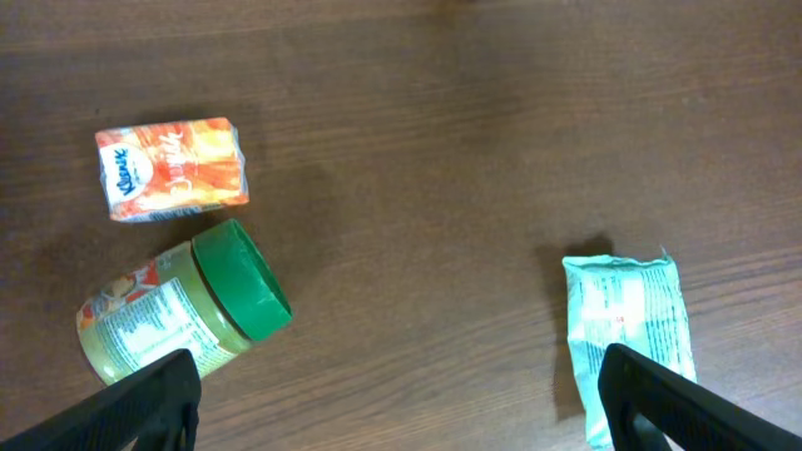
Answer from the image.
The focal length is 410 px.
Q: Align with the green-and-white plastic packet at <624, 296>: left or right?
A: right
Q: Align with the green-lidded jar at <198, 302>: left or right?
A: left
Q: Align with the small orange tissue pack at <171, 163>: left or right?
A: left
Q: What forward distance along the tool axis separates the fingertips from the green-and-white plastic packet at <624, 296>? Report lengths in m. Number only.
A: 0.146
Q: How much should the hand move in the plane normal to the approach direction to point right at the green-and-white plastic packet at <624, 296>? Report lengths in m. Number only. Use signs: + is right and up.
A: 0.145, -0.084
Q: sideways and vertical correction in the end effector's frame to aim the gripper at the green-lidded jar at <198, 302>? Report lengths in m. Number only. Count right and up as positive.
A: -0.095, -0.043
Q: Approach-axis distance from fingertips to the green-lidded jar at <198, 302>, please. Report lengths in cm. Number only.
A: 8.3
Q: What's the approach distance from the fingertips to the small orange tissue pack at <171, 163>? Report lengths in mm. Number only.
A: 158
